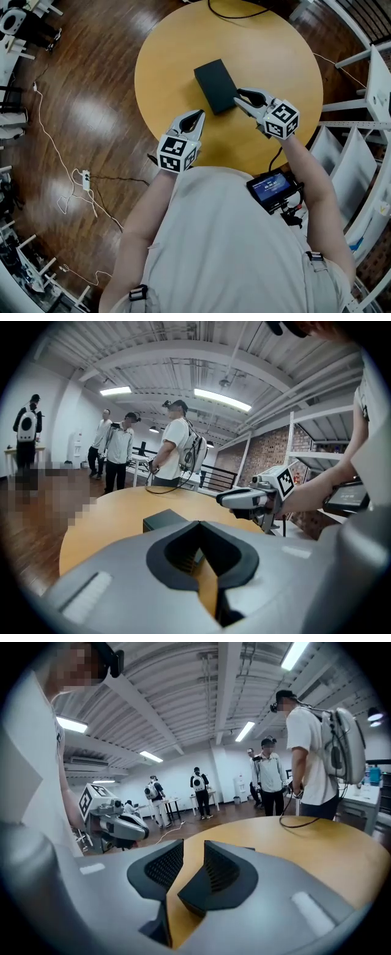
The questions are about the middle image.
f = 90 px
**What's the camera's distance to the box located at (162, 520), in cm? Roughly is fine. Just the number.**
28

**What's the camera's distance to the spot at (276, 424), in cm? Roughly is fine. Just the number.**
165

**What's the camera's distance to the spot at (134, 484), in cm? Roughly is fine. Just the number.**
196

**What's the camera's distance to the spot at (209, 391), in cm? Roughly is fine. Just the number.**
131

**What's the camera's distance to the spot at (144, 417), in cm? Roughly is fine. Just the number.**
386

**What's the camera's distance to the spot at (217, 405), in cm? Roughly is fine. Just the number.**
232

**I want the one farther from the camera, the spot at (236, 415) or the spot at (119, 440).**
spot at (236, 415)

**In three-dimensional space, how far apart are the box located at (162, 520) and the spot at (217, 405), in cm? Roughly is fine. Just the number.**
313

